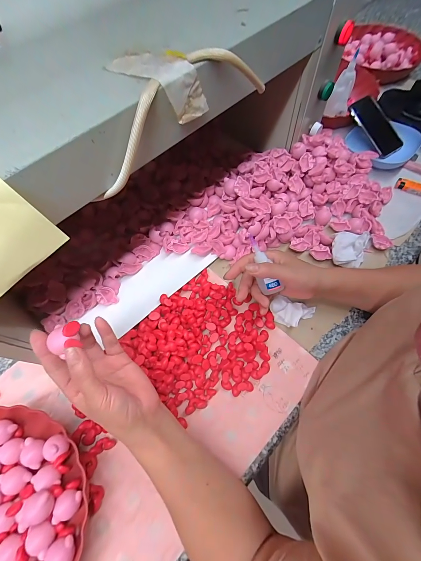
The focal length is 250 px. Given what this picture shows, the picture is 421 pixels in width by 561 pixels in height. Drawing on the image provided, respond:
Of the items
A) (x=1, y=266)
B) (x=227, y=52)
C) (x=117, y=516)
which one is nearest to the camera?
(x=1, y=266)

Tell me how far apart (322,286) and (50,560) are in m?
0.452

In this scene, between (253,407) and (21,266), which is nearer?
(21,266)

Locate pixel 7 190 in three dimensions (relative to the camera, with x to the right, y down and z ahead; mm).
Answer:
(-155, -69, 197)

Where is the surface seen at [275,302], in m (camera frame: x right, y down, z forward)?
(0.108, 0.036, 0.412)

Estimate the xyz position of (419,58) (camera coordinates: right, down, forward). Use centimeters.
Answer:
(54.2, -57.5, 63.5)

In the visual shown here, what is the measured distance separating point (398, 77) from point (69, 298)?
3.026 feet

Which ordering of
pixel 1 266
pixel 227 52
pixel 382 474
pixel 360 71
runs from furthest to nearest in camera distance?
pixel 360 71 > pixel 227 52 > pixel 1 266 > pixel 382 474

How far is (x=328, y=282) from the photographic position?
13.90 inches

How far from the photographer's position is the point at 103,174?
249 millimetres

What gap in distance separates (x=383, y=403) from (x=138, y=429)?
0.236m

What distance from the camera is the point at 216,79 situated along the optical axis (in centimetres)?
27.1

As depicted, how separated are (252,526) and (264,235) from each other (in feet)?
1.274

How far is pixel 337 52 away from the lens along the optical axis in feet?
1.243

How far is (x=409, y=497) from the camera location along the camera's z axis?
15.3 cm

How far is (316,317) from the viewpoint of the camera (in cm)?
41.2

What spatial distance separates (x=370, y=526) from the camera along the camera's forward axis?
0.519 feet

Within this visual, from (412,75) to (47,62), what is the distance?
2.776 feet

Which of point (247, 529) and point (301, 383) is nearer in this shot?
point (247, 529)

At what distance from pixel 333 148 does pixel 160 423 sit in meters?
0.545

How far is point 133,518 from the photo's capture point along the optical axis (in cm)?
31.6

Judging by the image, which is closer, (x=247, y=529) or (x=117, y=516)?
(x=247, y=529)

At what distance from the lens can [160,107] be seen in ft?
0.806
